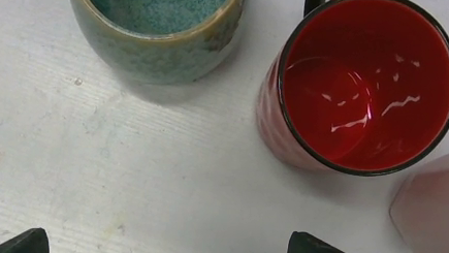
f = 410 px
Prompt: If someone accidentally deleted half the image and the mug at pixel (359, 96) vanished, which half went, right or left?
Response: right

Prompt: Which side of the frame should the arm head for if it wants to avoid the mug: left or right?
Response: left

